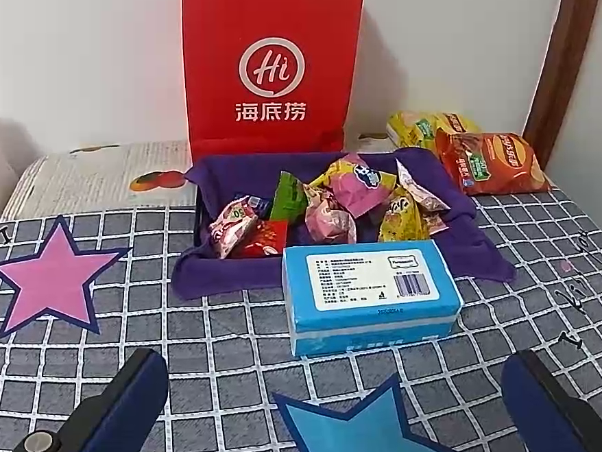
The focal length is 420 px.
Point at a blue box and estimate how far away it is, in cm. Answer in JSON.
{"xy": [385, 292], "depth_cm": 36.9}
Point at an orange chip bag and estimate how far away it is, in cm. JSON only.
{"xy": [485, 162], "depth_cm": 59.8}
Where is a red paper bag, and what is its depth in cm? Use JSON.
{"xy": [267, 42], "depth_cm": 48.0}
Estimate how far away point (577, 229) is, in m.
0.58
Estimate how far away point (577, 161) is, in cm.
76.0
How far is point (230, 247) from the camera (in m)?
0.42
